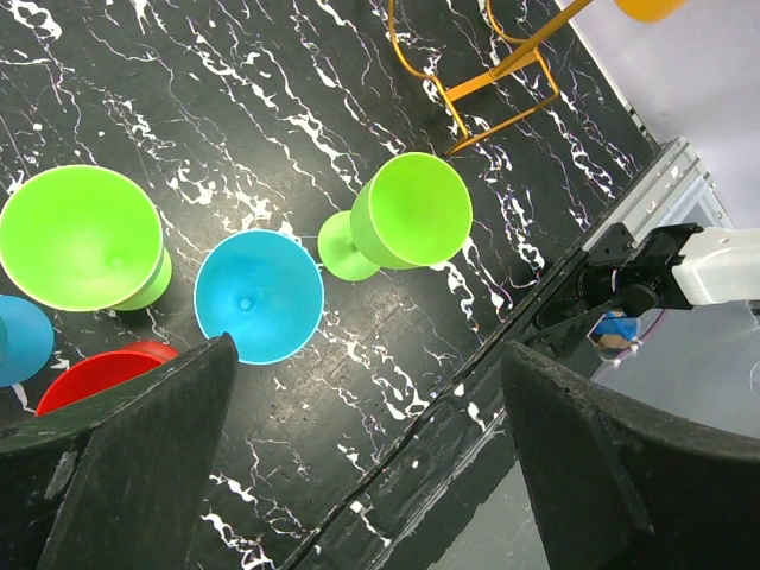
1. The green cup at (407, 220) is on the left or the right of the end effector?
1. left 2. right
2
2. Robot, is the red cup at (103, 371) under 30 centimetres from your finger tips?
1. No 2. Yes
2
